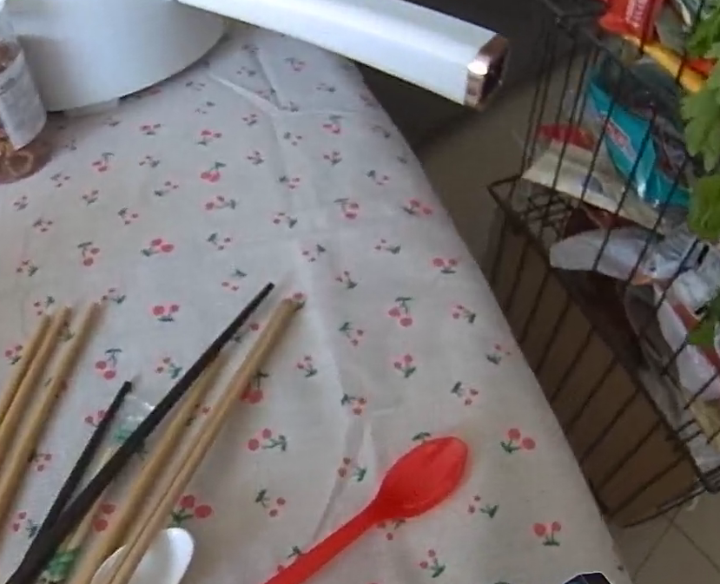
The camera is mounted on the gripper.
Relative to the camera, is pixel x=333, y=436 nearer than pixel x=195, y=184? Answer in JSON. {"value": true}
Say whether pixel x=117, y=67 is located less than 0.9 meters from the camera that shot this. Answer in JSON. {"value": true}
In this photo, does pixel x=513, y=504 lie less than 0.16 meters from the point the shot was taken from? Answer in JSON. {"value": false}
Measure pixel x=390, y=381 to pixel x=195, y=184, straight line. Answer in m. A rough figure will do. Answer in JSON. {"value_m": 0.18}
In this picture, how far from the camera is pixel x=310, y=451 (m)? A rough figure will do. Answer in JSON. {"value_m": 0.29}
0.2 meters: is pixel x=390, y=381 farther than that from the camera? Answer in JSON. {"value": true}
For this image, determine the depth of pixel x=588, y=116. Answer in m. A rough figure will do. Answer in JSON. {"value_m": 0.51}
